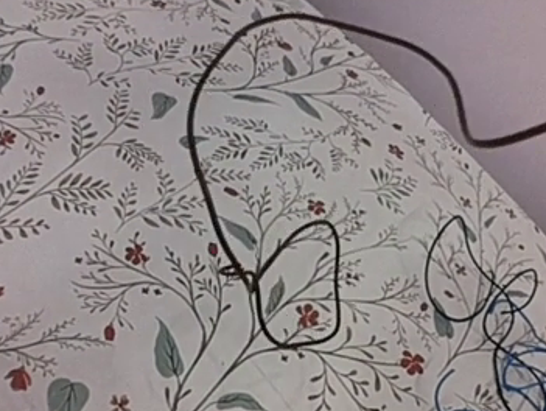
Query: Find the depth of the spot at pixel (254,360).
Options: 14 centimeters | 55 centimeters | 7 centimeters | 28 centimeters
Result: 28 centimeters
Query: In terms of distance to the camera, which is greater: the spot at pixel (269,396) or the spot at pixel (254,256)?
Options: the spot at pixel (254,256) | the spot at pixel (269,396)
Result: the spot at pixel (254,256)
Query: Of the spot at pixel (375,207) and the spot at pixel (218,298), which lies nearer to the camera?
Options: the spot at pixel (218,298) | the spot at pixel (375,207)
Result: the spot at pixel (218,298)
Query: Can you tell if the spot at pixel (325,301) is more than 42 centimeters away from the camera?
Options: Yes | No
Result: No
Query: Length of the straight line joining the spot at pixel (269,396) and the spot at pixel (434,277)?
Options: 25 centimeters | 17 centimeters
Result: 17 centimeters
